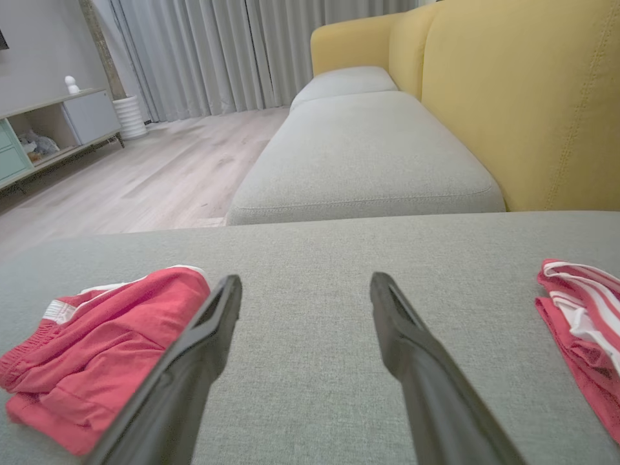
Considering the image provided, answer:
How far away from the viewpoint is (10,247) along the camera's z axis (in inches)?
55.99

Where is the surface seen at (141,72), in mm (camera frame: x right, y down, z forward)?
(-1855, -1761, 3548)

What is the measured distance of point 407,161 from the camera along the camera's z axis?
0.690m

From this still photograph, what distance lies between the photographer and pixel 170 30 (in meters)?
3.342

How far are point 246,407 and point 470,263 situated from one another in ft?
0.869

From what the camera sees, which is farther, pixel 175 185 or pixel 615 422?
pixel 175 185

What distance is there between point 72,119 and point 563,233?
2.938 metres

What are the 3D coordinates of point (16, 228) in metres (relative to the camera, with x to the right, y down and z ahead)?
(-1.546, -0.026, 1.600)

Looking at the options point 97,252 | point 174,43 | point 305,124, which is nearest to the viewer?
point 97,252

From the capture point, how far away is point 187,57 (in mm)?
3449

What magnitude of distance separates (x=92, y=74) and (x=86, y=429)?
365.5 centimetres

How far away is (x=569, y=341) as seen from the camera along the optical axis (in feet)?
0.769

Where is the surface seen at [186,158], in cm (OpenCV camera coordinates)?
(-86.9, -52.0, 226.9)

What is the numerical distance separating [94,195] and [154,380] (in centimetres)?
222.4

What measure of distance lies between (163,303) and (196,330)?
22.6cm

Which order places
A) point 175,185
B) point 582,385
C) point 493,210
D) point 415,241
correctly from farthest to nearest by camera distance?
1. point 175,185
2. point 493,210
3. point 415,241
4. point 582,385

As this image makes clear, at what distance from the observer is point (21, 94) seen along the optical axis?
228.1 cm

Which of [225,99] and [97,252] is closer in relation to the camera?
[97,252]

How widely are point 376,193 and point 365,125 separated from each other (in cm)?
41.9

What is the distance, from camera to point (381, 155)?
0.721 metres

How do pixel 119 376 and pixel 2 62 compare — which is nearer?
pixel 119 376

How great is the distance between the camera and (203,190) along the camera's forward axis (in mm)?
1707

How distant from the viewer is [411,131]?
880 millimetres
